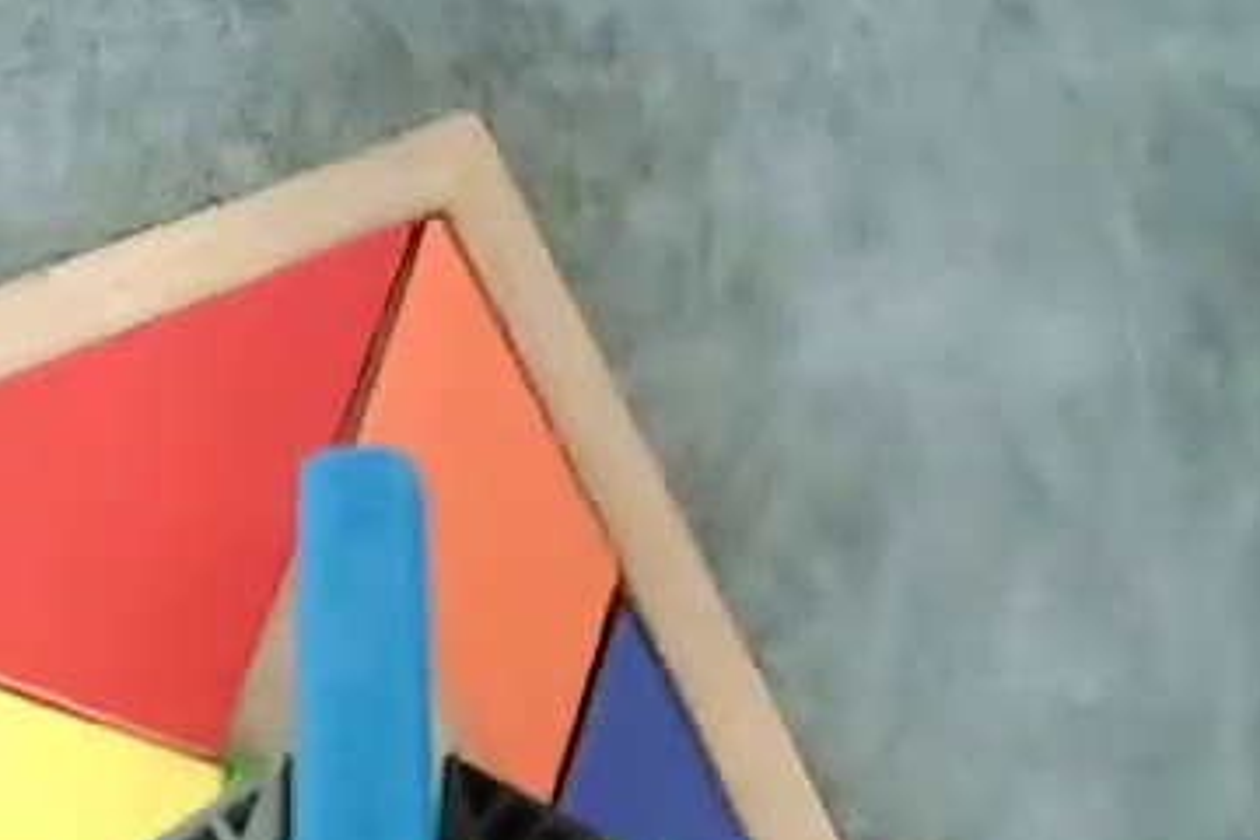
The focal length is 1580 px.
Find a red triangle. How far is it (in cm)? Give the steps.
Location: (64, 533)
Edge pixels: (8, 378), (145, 734)
Size in the image = sqrt((145 - 8)^2 + (734 - 378)^2) = 381 px
Actual size ≈ 4.3 cm
Depth = focal length * actual size / size in the image = 1580 * 4.3 / 381 = 17.8 cm
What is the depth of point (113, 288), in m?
0.182
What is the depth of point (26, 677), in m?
0.173
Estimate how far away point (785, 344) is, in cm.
20.7
